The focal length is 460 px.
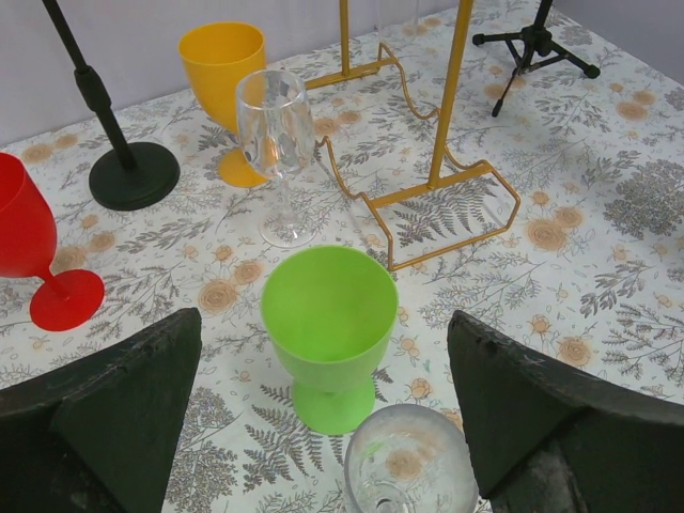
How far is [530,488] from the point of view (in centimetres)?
8.9

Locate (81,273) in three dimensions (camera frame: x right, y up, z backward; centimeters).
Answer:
(-28.1, -1.8, -48.4)

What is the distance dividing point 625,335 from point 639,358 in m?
0.02

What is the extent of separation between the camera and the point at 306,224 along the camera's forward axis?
528 mm

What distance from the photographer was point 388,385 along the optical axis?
16.42 inches

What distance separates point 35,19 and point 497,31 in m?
0.68

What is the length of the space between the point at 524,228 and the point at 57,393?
520 millimetres

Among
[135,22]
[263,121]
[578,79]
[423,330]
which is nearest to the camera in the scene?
[263,121]

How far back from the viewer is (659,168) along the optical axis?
22.95 inches

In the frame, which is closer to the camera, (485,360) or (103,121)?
(485,360)

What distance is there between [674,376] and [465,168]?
0.976 ft

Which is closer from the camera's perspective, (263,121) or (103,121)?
(263,121)

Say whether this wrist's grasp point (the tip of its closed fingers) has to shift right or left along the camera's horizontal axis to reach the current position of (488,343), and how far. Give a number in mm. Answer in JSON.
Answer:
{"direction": "right", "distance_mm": 43}

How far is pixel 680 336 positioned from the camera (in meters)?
0.45

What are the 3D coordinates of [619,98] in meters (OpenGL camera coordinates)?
(0.397, 0.226, -0.667)

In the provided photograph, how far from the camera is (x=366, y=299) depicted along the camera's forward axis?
31.9 cm

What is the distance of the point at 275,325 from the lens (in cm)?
30.1

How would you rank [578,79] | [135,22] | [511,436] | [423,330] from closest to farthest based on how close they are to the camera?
[511,436], [423,330], [135,22], [578,79]

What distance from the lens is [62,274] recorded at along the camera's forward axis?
483mm

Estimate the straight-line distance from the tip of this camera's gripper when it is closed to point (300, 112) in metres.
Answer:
0.28

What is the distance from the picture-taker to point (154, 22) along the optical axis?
598mm

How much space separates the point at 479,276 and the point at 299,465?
26.0cm

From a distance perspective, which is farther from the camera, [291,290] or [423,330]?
[423,330]

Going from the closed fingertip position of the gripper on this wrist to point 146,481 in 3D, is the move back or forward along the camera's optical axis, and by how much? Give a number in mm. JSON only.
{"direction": "back", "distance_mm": 44}

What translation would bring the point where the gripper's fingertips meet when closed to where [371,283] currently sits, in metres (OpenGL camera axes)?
(0.026, 0.002, -0.158)

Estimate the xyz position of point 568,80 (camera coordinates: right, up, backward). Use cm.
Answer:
(33.6, 26.2, -69.3)

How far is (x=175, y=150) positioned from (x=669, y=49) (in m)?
0.78
